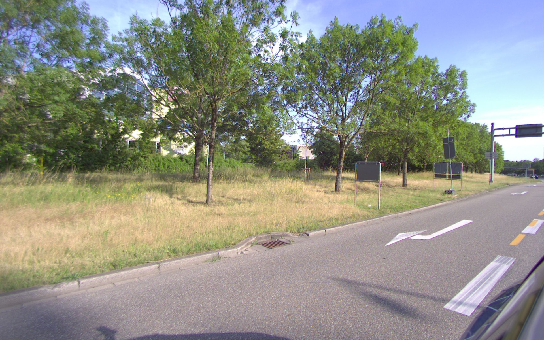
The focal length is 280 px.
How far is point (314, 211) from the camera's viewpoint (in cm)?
869

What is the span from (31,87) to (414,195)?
60.1 ft

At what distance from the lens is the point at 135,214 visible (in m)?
7.99

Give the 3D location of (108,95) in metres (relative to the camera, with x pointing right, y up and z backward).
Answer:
(-8.16, 3.50, -14.31)

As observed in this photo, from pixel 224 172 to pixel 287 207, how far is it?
40.8ft

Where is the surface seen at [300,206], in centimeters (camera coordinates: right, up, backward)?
(114, -135, -1006)

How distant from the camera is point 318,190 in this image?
55.3 feet

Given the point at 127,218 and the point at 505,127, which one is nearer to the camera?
the point at 127,218

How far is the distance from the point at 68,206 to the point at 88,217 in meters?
1.79

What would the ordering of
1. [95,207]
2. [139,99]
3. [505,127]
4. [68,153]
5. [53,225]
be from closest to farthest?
[53,225] → [95,207] → [139,99] → [68,153] → [505,127]

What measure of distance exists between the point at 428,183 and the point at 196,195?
2177cm

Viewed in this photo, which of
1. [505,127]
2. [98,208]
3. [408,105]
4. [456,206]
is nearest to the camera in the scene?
[98,208]

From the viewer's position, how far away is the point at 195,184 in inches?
620

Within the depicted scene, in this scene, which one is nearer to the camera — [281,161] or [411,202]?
[411,202]

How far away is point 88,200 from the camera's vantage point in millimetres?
9336

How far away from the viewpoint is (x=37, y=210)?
7.51m

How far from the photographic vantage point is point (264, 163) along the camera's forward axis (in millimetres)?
36795

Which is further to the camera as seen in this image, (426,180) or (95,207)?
(426,180)

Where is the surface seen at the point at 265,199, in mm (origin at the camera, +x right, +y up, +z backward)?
(-129, -1250, -11080)

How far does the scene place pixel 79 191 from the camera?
30.2 ft

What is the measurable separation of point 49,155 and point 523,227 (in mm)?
29509

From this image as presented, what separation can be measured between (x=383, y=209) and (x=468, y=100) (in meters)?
15.8

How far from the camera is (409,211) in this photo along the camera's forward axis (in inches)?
392
